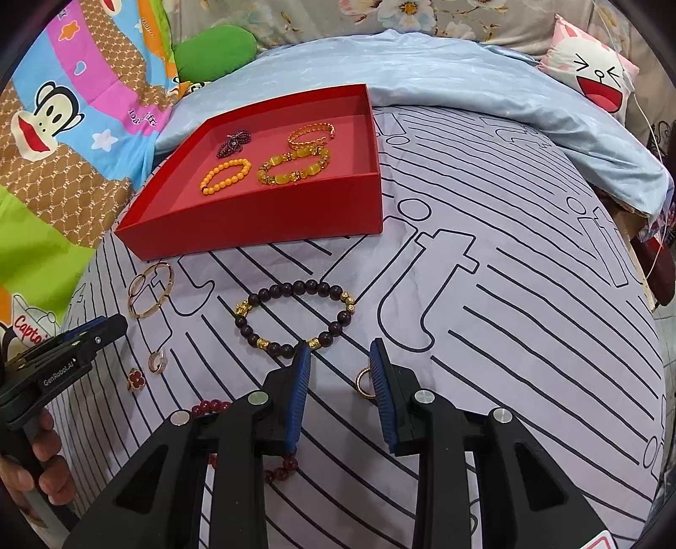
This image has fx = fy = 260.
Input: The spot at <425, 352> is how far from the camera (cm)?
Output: Roughly 13.5 cm
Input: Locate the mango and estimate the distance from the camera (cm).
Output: I can't find the mango in this picture.
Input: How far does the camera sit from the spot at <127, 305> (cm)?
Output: Roughly 19.2 cm
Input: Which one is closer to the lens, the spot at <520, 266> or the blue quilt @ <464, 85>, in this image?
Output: The spot at <520, 266>
